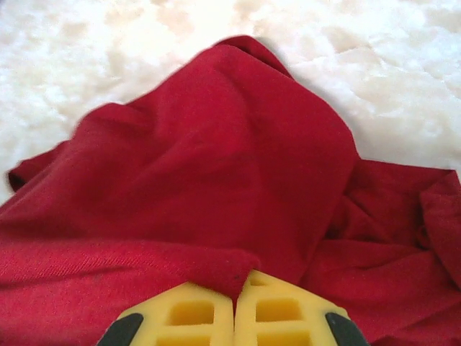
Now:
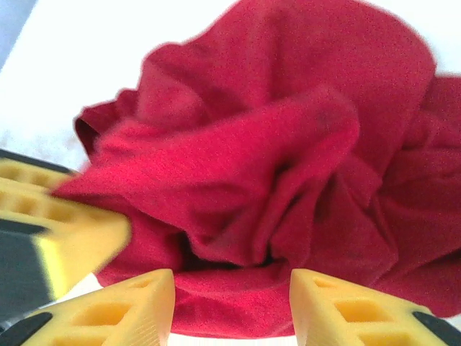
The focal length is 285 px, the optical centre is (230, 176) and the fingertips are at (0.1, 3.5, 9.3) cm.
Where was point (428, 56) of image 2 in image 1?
[352, 143]
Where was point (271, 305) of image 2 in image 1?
out of view
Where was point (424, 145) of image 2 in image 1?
[345, 234]
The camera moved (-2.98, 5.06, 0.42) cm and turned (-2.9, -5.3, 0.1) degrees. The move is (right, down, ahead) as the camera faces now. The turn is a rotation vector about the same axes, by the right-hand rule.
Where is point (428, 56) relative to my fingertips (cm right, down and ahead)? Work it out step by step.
Same point in image 1: (352, 143)
Lens distortion: small
Corrected for the turn = (352, 143) rotated by (2.9, 5.3, -0.1) degrees = (386, 126)
Disparity in y = 126 - 56 = 70 px
Pixels from centre = 126 - 176 = -50 px
Depth = (focal length · move down - pixels from centre · move ahead) / disparity = (285 · 5.06 - (-50) · 0.42) / 70 = (1442.1 - (-21)) / 70 = 1463.1 / 70 = 20.9 cm
Right of the camera ≈ 14.7 cm
Down from the camera ≈ -8.9 cm
From the fingertips = (right, down, depth) - fingertips = (14.7, -8.9, 20.9) - (0.1, 3.5, 9.3) = (14.6, -12.4, 11.6) cm
Between the fingers? no
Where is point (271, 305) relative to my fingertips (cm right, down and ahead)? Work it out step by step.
Same point in image 1: out of view, so can't triangulate
Estimated depth ≈ 16.6 cm
Right of the camera = (x - centre x) · depth / focal length = (271 - 230) · 16.6 / 285 = 2.4 cm
Down from the camera = (y - centre y) · depth / focal length = (305 - 176) · 16.6 / 285 = 7.5 cm
From the fingertips = (right, down, depth) - fingertips = (2.4, 7.5, 16.6) - (0.1, 3.5, 9.3) = (2.3, 4.0, 7.3) cm
Between the fingers? no
